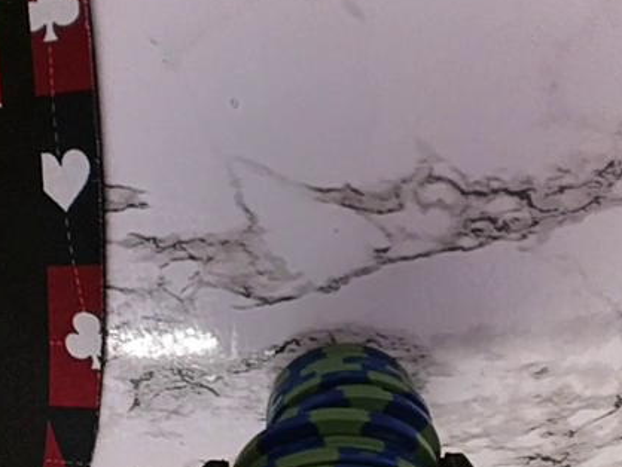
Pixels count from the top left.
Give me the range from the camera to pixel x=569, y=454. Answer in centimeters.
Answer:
14.2 centimetres
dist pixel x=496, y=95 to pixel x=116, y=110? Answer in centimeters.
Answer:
8.9 centimetres
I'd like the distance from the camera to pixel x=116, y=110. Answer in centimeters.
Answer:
11.2 centimetres
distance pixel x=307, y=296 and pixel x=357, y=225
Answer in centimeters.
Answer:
2.2 centimetres
